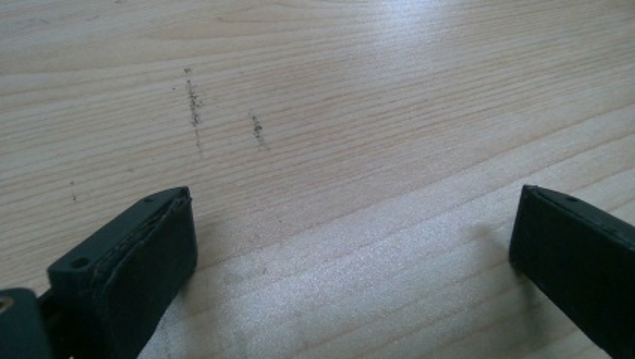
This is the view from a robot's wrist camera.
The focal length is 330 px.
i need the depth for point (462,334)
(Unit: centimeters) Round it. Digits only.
9
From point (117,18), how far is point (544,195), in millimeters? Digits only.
171
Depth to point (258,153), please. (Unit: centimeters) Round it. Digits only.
11
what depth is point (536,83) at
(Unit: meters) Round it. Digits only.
0.13
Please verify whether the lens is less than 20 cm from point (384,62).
Yes
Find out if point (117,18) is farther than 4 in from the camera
Yes
